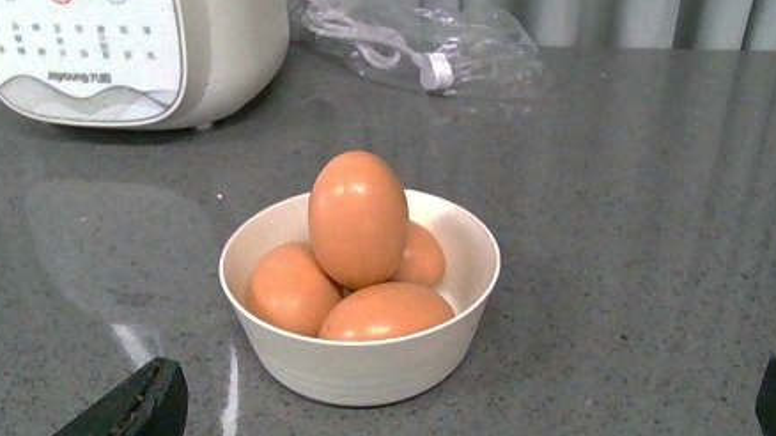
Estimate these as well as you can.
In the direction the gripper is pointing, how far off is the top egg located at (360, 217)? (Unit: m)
about 0.171 meters

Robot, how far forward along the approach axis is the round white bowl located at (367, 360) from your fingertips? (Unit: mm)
about 125 millimeters

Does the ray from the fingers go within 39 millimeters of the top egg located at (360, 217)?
no

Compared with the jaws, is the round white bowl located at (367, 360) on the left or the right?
left

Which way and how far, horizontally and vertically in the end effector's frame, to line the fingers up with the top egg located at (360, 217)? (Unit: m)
left 0.025 meters and down 0.072 meters

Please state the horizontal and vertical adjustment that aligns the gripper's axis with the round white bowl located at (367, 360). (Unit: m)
left 0.021 meters and down 0.107 meters

